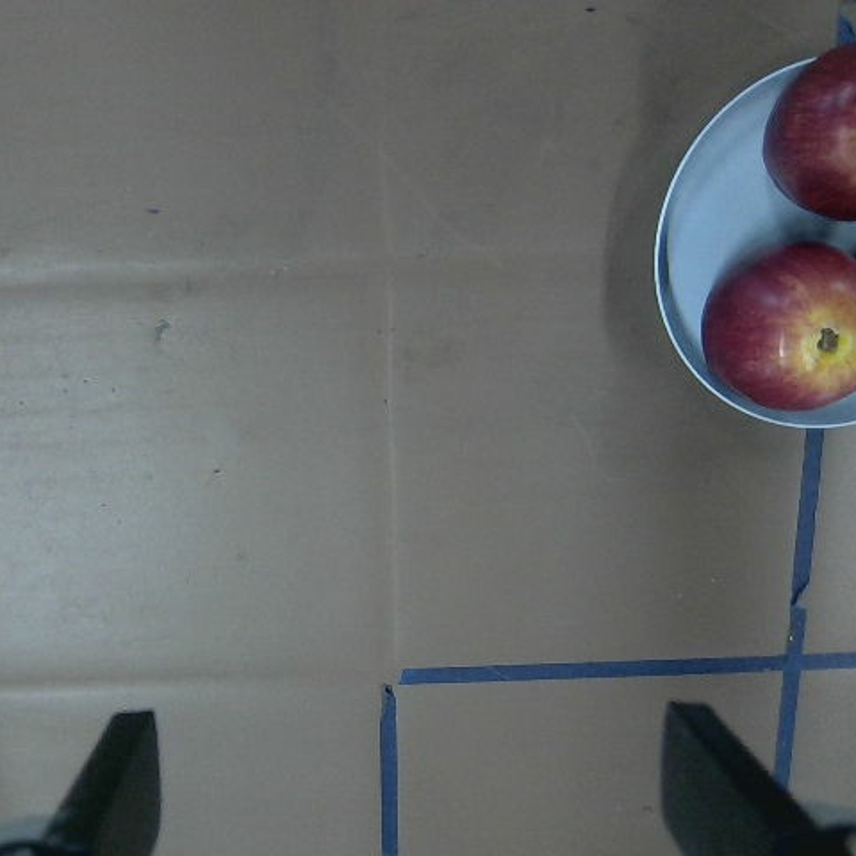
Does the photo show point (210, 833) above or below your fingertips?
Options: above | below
below
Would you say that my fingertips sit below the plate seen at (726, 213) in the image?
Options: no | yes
yes
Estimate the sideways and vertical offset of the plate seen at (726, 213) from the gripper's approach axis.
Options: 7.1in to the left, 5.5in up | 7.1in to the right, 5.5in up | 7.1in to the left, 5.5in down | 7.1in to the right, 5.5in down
7.1in to the right, 5.5in up
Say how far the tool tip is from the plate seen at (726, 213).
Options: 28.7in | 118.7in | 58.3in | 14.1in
14.1in
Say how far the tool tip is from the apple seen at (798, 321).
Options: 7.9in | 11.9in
11.9in
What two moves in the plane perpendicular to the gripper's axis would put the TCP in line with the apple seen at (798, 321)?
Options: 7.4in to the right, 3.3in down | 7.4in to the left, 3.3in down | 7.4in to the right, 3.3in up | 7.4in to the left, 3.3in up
7.4in to the right, 3.3in up
